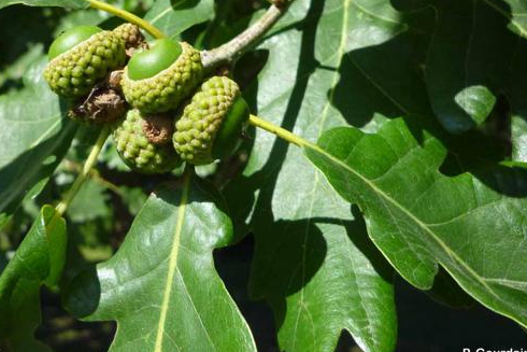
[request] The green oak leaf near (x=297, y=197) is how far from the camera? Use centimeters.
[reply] approximately 20.9 centimetres
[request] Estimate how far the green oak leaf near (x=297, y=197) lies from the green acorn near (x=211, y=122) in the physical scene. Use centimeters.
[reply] approximately 3.9 centimetres
